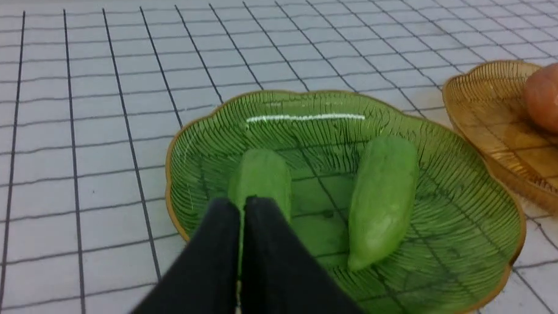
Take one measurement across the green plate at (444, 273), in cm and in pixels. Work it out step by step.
True span: about 24.8 cm
Edges: (181, 129), (513, 261)
Span in the image = sqrt((513 - 181)^2 + (261 - 129)^2) = 357 px
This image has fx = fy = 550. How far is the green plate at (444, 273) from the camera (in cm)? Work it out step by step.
Distance = focal length * true span / span in the image = 550 * 24.8 / 357 = 38.2 cm
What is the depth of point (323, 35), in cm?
70.3
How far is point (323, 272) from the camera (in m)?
0.09
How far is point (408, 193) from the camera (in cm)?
38.5
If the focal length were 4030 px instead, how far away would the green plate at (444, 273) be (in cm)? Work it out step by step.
Distance = focal length * true span / span in the image = 4030 * 24.8 / 357 = 280.0 cm
